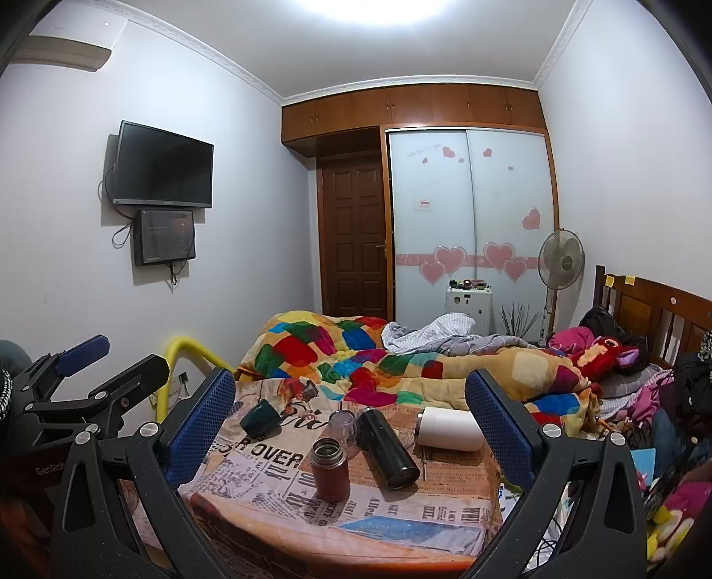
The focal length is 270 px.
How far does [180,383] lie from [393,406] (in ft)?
4.359

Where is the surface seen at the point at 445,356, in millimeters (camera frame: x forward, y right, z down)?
(964, 366, 231)

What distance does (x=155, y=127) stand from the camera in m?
1.064

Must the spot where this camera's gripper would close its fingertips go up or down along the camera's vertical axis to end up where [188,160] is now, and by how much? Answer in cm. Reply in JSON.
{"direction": "up", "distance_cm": 83.5}

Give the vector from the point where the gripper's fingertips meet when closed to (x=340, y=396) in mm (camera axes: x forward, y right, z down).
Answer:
(759, -24, 305)

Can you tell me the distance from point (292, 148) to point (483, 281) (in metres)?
2.323

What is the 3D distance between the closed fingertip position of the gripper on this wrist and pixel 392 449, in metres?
0.396

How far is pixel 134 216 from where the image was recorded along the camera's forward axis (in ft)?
3.498

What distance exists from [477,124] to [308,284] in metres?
2.460

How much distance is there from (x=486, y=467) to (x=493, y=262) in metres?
2.027

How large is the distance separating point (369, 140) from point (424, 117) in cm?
68.5

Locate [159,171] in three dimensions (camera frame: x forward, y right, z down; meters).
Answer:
(1.110, -1.007, -0.658)

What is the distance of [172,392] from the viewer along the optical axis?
1308 millimetres

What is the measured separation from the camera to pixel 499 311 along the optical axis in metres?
2.104

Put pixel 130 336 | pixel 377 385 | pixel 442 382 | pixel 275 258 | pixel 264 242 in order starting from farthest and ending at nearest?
pixel 275 258 > pixel 264 242 > pixel 130 336 > pixel 377 385 > pixel 442 382

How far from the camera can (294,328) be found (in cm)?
117.5

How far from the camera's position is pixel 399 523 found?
1.052ft

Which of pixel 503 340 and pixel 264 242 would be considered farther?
pixel 264 242

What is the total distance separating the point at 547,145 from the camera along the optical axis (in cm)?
168.4

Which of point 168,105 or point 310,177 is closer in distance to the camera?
point 168,105

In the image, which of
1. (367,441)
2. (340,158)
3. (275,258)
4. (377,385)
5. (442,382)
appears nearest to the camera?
(367,441)

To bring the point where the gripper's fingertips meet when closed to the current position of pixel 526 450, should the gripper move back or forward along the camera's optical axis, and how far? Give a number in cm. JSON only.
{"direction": "back", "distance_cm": 6.5}

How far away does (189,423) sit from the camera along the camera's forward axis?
80 millimetres

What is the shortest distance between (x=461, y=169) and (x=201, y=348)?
2387 millimetres

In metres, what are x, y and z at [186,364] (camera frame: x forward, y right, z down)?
(1.446, -0.989, 0.431)

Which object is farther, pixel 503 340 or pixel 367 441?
pixel 503 340

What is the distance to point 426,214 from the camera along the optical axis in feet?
7.249
